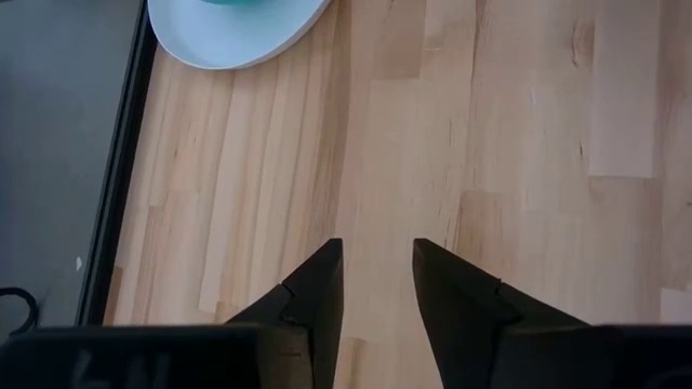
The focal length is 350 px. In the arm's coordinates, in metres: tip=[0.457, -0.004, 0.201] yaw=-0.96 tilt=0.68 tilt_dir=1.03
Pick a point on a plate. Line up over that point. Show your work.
Plate: pixel (217, 36)
Where the gripper would land: (437, 279)
Error right in the picture ≈ -0.230 m
Error up in the picture ≈ 0.278 m
Picture right, in the arm's axes = (cos(yaw), sin(yaw)) = (cos(-0.96), sin(-0.96)) = (0.574, -0.819)
Picture up, in the arm's axes = (-sin(yaw), cos(yaw)) = (0.819, 0.574)
Move = error right × picture right + error up × picture up = -0.230 × (0.574, -0.819) + 0.278 × (0.819, 0.574) = (0.096, 0.348) m
Target = tip + move = (0.457, -0.004) + (0.096, 0.348) = (0.553, 0.344) m
Distance to move = √(0.096² + 0.348²) = 0.361 m
Lined up before moving (within 0.02 m)? 0.361 ≥ 0.02, so no
